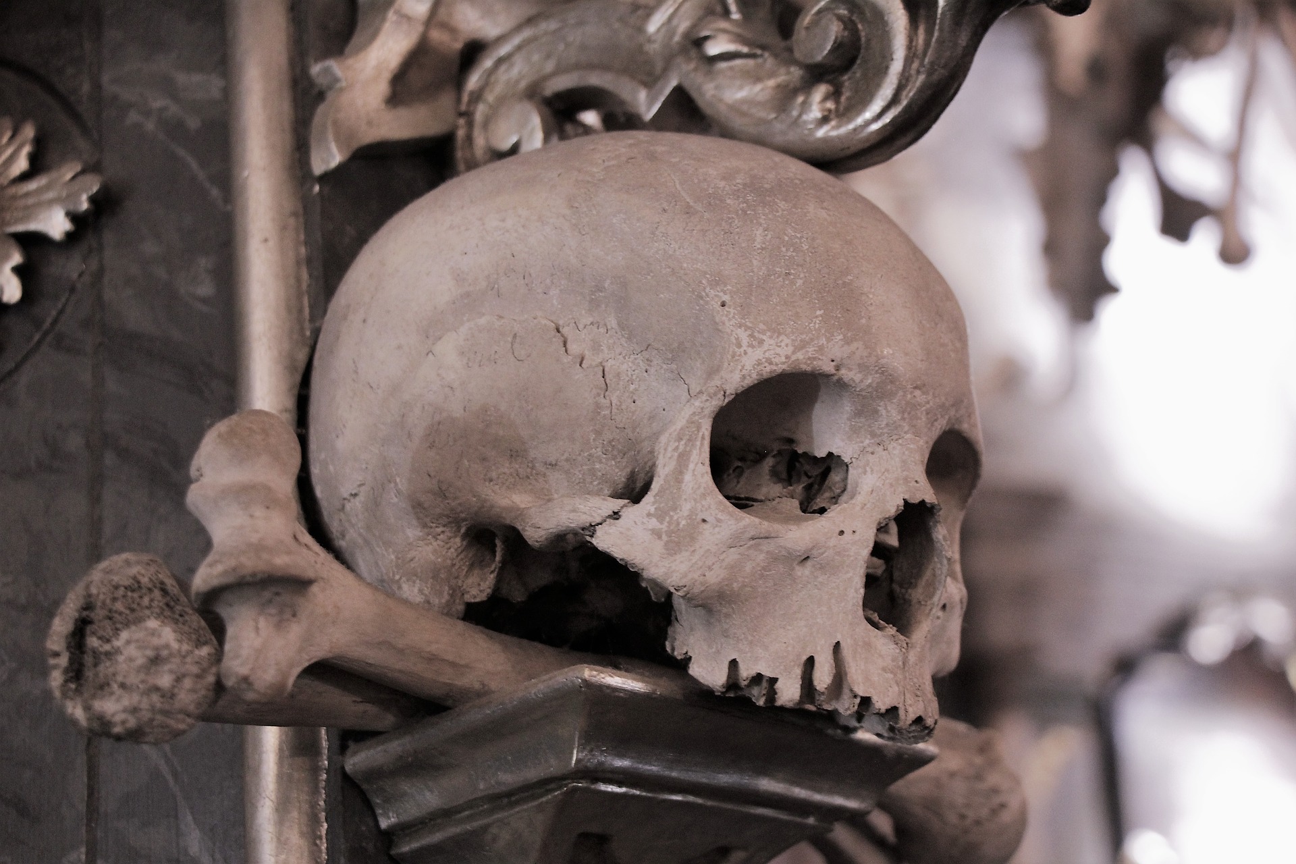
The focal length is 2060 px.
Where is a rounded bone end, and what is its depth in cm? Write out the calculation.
Position in the image: (131, 653)
Opposite edges: (104, 561), (160, 742)
Size in pixels = sqrt((160 - 104)^2 + (742 - 561)^2) = 189 px
Actual size: about 4.5 cm
Distance from the camera = focal length * actual size / size in pixels = 2060 * 4.5 / 189 = 49.0 cm
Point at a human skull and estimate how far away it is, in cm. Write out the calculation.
Position in the image: (663, 412)
Opposite edges: (341, 287), (958, 526)
Size in pixels = sqrt((958 - 341)^2 + (526 - 287)^2) = 662 px
Actual size: about 17.7 cm
Distance from the camera = focal length * actual size / size in pixels = 2060 * 17.7 / 662 = 55.1 cm
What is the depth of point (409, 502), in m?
0.556
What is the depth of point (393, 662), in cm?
52.8
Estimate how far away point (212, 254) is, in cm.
66.0
